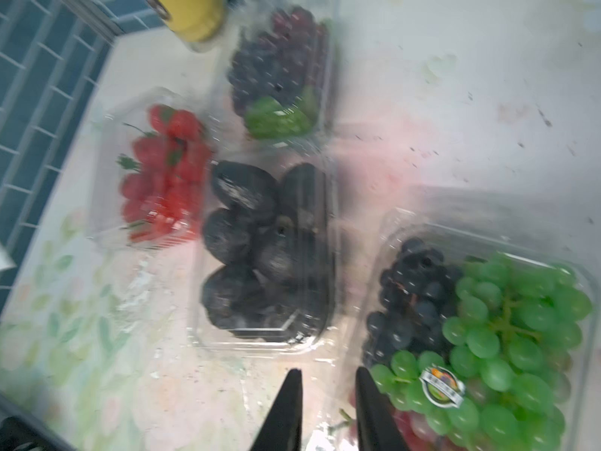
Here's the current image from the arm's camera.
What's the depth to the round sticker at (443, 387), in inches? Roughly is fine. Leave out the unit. 6
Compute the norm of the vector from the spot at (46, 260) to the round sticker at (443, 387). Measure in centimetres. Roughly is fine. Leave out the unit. 69
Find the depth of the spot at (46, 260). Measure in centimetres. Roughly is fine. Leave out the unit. 53
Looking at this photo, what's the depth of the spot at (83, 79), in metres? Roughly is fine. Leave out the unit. 0.64
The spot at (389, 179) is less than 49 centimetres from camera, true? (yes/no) Yes
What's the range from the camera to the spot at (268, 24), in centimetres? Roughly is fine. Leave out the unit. 31
